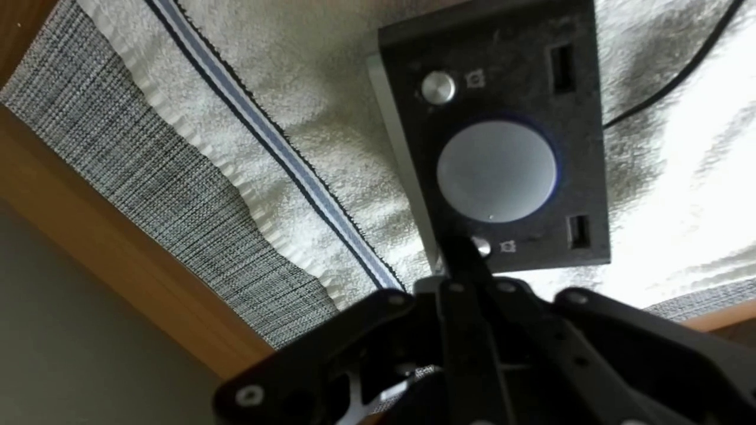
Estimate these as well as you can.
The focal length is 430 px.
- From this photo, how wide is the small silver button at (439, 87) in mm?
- ~11 mm
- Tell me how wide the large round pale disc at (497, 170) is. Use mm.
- ~39 mm
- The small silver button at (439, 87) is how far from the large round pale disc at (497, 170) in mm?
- ~33 mm
